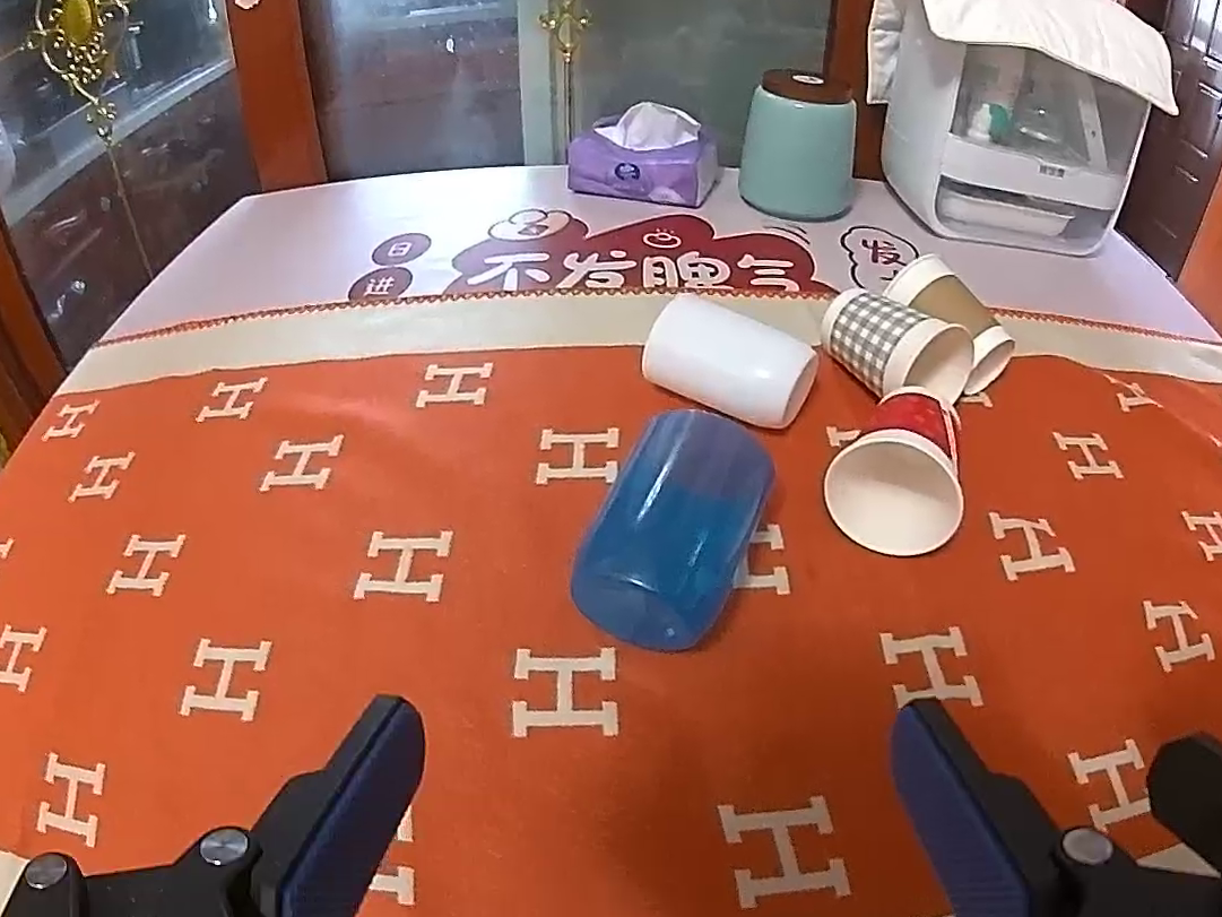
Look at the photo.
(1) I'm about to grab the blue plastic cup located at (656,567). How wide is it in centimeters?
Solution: Close to 6.8 cm.
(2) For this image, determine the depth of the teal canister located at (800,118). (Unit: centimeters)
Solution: It's roughly 56.3 cm from the lens.
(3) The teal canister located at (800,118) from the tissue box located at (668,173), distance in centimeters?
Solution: Straight line: 14.1 cm.
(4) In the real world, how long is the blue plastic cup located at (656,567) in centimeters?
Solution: 12.2 cm.
